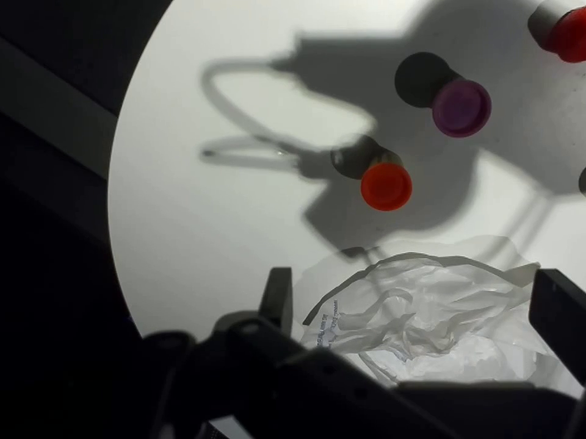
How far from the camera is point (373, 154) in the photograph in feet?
1.578

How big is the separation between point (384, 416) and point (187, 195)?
1.639ft

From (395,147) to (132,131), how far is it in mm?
296

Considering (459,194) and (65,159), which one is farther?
(65,159)

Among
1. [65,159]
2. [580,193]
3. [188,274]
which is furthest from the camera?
[65,159]

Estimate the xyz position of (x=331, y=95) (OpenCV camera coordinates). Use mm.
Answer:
(40, -128, 460)

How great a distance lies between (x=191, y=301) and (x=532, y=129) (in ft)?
1.558

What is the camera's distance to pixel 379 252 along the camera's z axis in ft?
1.760

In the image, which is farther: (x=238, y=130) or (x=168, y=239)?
(x=168, y=239)

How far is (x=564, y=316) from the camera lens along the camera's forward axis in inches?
5.16

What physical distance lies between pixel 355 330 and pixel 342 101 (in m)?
0.272

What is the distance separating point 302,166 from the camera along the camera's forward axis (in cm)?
50.5

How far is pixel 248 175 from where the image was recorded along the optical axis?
20.57 inches

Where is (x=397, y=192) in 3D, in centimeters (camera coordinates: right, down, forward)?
(10.6, -2.8, 44.7)

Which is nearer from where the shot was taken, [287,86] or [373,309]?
[287,86]

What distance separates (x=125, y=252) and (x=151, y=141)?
0.552 feet

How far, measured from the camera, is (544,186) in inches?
18.10

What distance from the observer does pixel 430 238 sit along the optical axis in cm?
51.5

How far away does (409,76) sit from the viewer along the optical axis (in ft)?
1.429

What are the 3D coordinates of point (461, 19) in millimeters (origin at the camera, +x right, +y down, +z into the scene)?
(155, -185, 403)

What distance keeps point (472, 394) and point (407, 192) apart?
0.368 metres

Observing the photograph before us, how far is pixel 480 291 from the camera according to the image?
0.527m

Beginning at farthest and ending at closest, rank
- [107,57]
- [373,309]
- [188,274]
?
[107,57], [188,274], [373,309]
